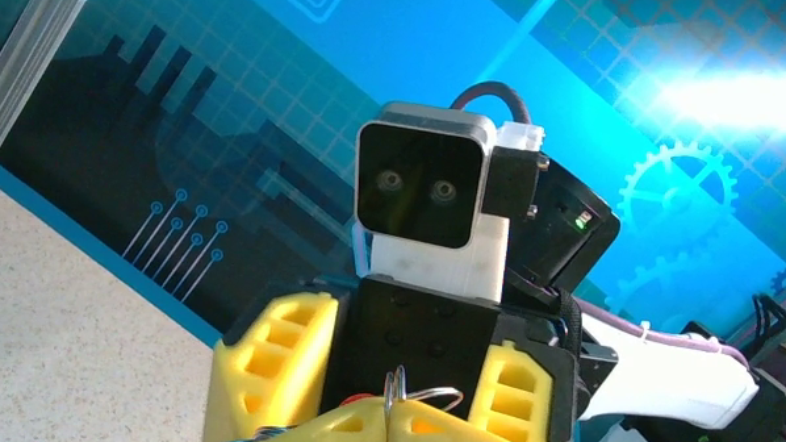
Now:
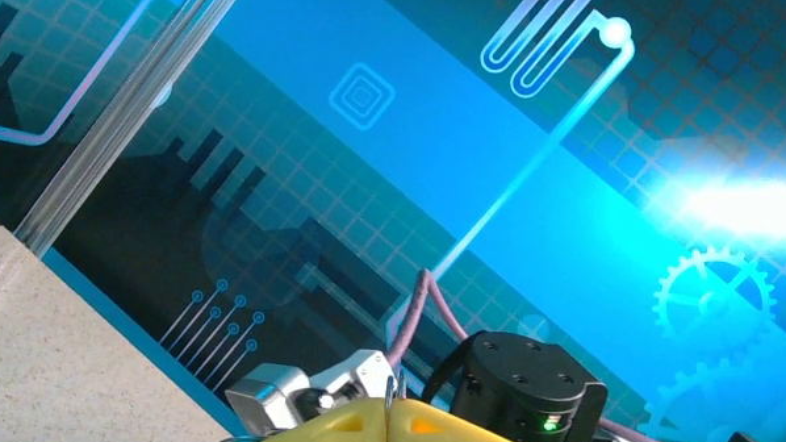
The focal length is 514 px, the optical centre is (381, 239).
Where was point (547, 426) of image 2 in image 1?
hidden
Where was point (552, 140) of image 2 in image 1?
[522, 29]
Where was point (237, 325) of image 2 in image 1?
[200, 235]
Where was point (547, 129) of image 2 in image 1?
[516, 17]
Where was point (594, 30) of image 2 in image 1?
out of view
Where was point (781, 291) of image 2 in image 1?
[743, 184]
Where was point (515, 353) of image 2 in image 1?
moved
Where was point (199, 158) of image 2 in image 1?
[142, 59]
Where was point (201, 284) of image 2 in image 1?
[160, 195]
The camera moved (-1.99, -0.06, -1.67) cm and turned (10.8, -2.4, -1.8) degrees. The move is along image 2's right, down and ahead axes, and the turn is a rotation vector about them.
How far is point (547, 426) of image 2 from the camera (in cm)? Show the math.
In image 1: hidden, so can't triangulate
Depth by eye ≈ 22.8 cm
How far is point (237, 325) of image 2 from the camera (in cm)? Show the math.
In image 1: (200, 235)
Lens distortion: small
Without the rotation = (200, 235) rotated by (-10.8, 2.4, 1.8) degrees = (220, 327)
Shift in x = 220 − 237 = -17 px
Pixels from centre = 220 − 381 = -161 px
Depth = (focal length × move right − pixels from centre × move ahead) / shift = (514 × (-1.99) − (-161) × (-1.67)) / (-17) = (-1022.86 − 268.87) / (-17) = -1291.73 / (-17) = 76.0 cm
